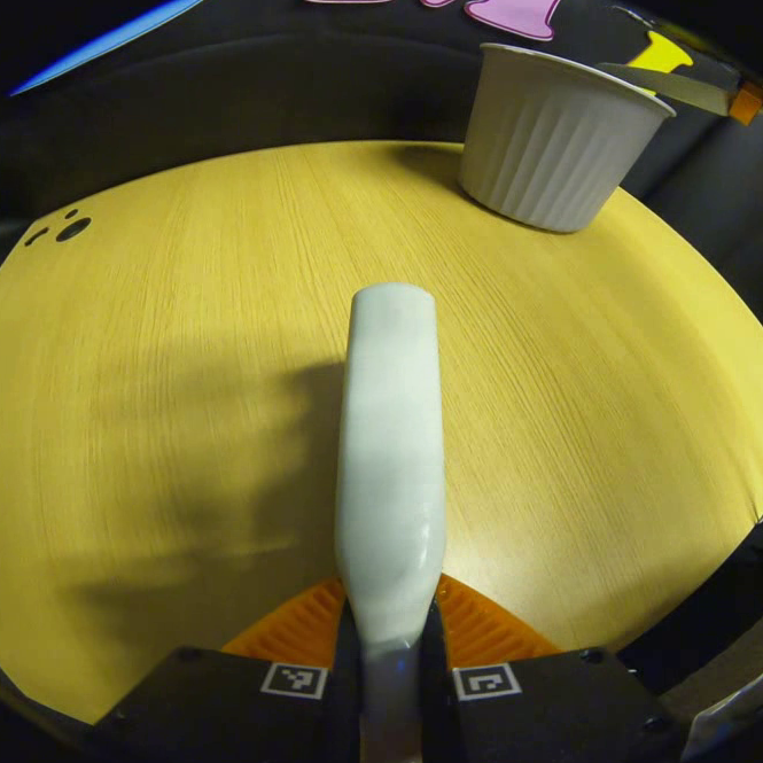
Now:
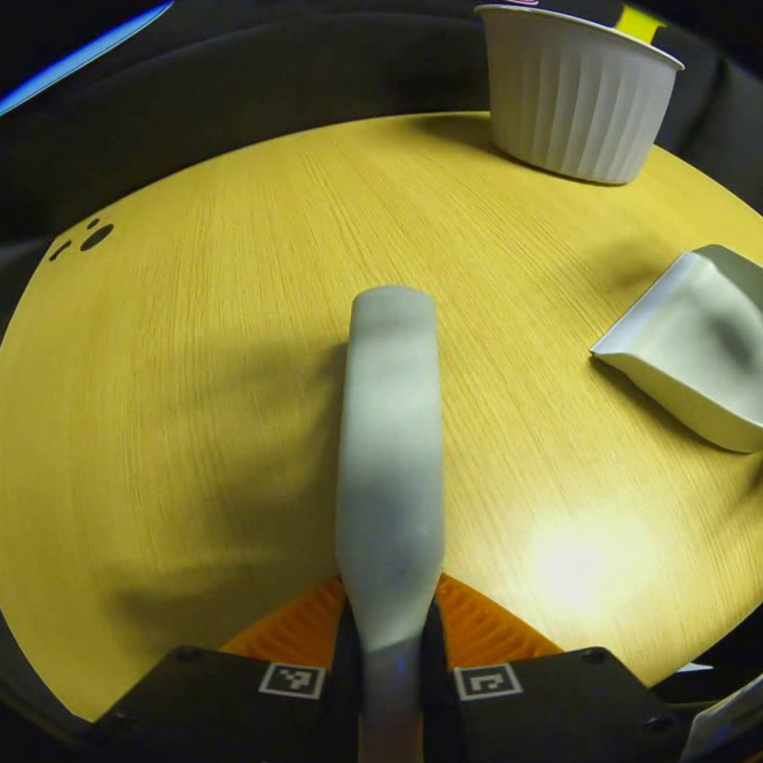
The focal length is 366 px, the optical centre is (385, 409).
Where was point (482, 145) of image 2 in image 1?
[445, 181]
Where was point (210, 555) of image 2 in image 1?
[166, 553]
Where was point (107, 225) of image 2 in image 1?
[84, 218]
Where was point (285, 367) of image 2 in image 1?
[238, 382]
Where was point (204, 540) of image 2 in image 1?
[160, 538]
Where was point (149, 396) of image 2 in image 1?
[112, 396]
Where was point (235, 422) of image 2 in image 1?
[190, 428]
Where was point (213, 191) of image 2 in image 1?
[189, 198]
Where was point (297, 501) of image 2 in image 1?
[241, 501]
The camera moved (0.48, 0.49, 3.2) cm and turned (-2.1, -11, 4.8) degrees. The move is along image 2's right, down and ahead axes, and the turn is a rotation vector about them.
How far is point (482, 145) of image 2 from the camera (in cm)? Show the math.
Same point in image 1: (445, 181)
Lens distortion: too large to triangulate
Depth by eye ≈ 28.8 cm
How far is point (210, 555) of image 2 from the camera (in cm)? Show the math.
Same point in image 1: (166, 553)
Lens distortion: too large to triangulate
Depth by eye ≈ 15.8 cm
